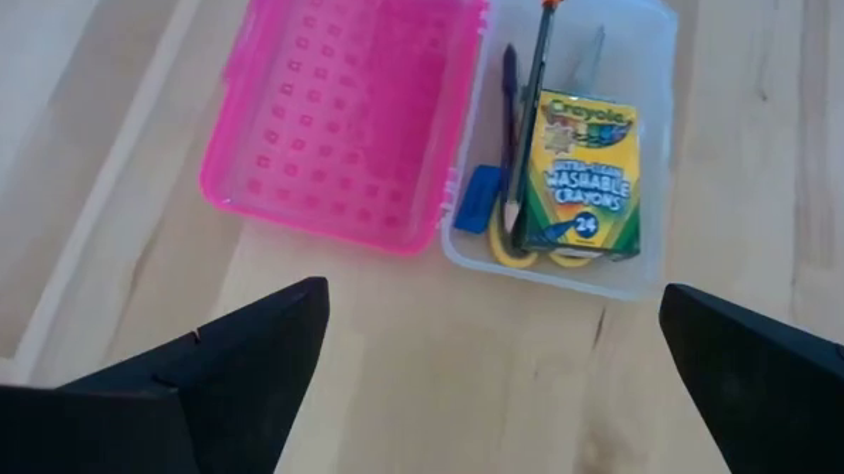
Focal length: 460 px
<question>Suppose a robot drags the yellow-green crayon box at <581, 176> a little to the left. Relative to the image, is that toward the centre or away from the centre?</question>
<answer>Toward the centre</answer>
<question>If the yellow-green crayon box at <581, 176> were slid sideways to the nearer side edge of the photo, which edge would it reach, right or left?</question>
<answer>Right</answer>
